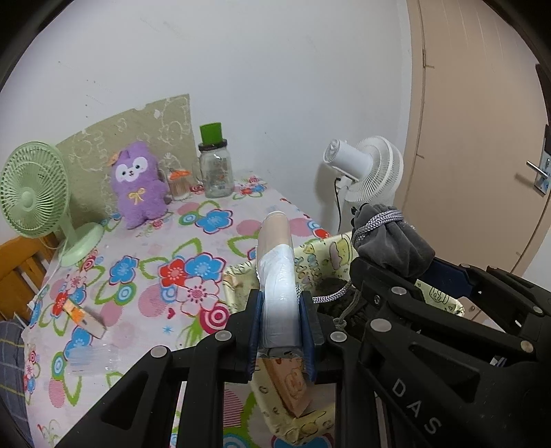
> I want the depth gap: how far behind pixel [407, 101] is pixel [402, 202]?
330 millimeters
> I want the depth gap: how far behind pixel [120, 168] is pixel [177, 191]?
113 millimeters
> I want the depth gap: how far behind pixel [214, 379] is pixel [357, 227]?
76 millimeters
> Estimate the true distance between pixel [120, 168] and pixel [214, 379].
556 millimeters
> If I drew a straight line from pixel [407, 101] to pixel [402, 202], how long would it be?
595 millimeters
